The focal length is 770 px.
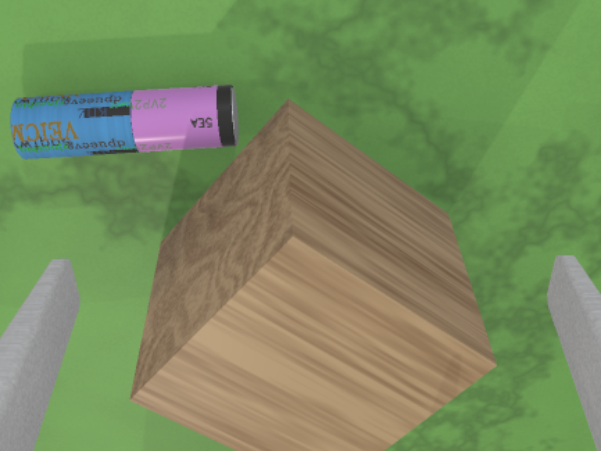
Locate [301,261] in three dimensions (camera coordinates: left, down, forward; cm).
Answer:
(0.0, 0.7, 14.4)

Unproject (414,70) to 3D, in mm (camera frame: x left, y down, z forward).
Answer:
(-27, -37, 181)

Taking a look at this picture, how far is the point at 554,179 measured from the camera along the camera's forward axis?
0.20 meters

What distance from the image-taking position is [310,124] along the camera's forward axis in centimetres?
18.3

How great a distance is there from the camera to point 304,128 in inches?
7.05

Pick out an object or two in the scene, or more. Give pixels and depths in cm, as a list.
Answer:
- block (308,308): 15.1 cm
- battery (125,121): 17.2 cm

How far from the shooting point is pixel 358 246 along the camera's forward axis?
15.6 cm

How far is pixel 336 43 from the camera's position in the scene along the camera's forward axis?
17.7 cm

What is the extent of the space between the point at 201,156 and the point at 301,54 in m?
0.04

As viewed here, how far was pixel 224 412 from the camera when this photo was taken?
16.8cm

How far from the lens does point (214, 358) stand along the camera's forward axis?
15.8 cm

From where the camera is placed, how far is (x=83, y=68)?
17.9cm

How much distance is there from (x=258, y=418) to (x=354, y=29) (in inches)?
3.54
